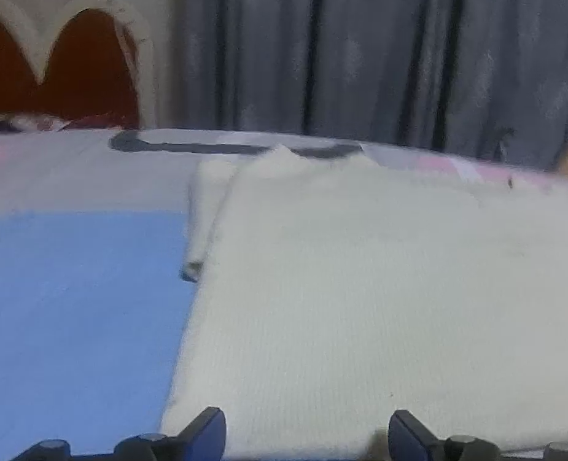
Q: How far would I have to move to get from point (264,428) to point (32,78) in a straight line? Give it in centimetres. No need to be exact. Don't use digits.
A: One hundred forty-three centimetres
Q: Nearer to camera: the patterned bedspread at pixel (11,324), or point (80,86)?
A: The patterned bedspread at pixel (11,324)
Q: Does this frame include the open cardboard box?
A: Nope
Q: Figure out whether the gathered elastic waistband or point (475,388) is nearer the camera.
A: Can't see any gathered elastic waistband
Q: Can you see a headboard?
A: Yep
